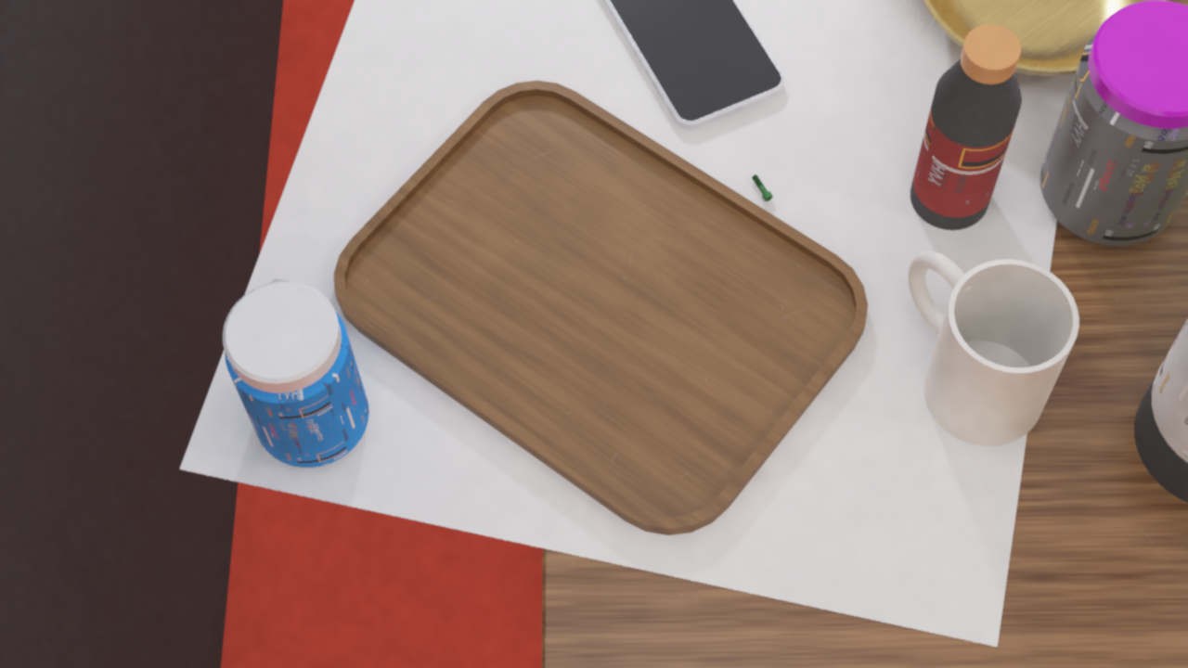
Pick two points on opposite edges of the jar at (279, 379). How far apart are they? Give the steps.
Real size ~ 6.2 cm
Edge pixels: (238, 393), (353, 355)
Apparent size = sqrt((353 - 238)**2 + (393 - 355)**2) = 121 px
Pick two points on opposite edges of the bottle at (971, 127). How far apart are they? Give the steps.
Real size ~ 4.7 cm
Edge pixels: (929, 114), (1009, 139)
Apparent size = sqrt((1009 - 929)**2 + (139 - 114)**2) = 84 px
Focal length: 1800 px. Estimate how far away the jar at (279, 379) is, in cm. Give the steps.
Depth = focal length * real size / apparent size = 1800 * 6.2 / 121 = 92.2 cm
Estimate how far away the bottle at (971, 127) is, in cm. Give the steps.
Depth = focal length * real size / apparent size = 1800 * 4.7 / 84 = 100.7 cm
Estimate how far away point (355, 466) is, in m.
1.02
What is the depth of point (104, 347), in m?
1.39
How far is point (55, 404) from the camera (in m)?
1.27
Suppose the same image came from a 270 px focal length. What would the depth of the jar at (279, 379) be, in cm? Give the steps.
Depth = focal length * real size / apparent size = 270 * 6.2 / 121 = 13.8 cm
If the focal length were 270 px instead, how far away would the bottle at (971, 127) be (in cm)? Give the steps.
Depth = focal length * real size / apparent size = 270 * 4.7 / 84 = 15.1 cm
